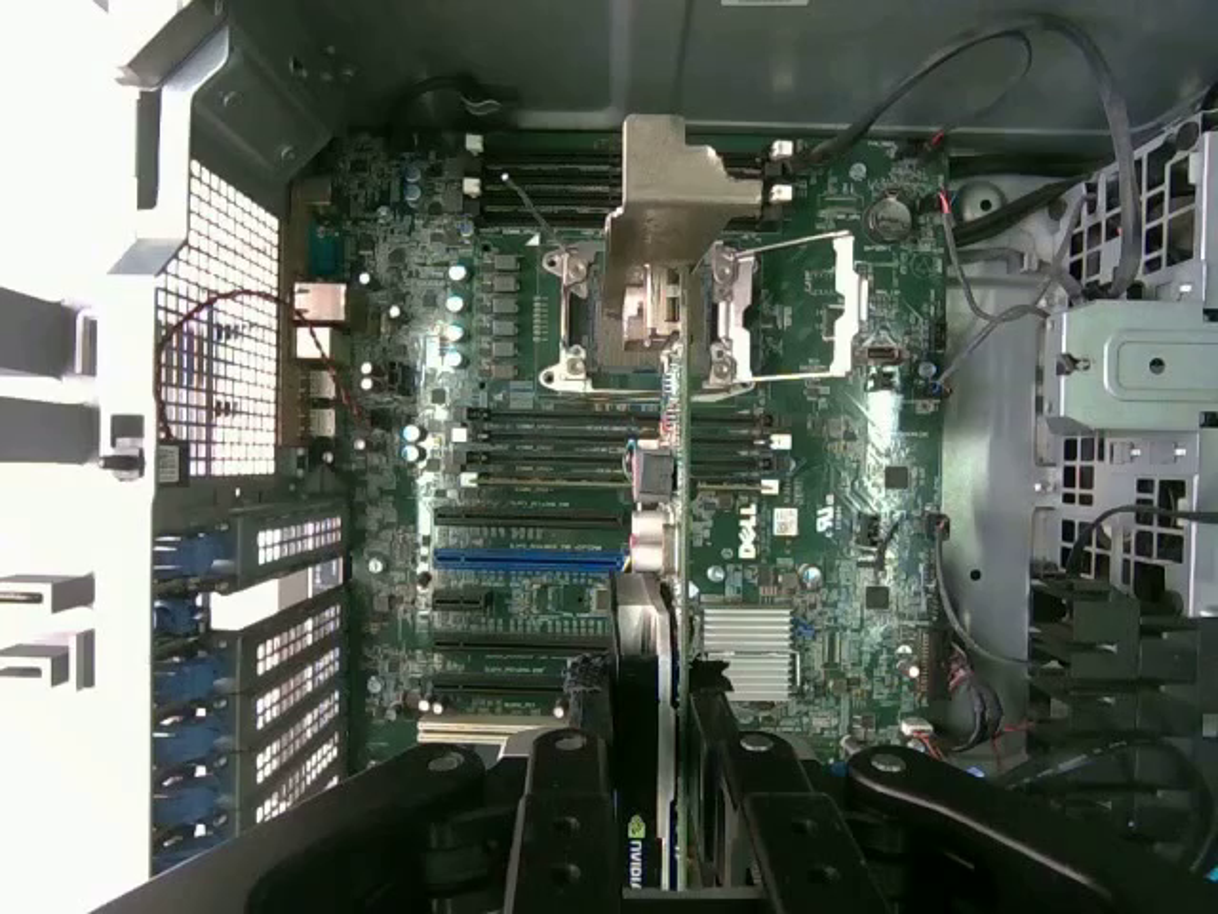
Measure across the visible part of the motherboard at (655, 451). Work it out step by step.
Actual span ≈ 29.5 cm
Endpoints: (326, 451), (939, 451)
Apparent span = 939 - 326 = 613 px
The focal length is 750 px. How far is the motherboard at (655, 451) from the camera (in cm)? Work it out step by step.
Distance from the camera = focal length * actual span / apparent span = 750 * 29.5 / 613 = 36.1 cm
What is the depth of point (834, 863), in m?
0.08
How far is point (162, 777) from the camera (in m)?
0.24
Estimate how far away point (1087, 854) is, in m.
0.08
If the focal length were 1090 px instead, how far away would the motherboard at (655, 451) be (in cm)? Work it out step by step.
Distance from the camera = focal length * actual span / apparent span = 1090 * 29.5 / 613 = 52.5 cm
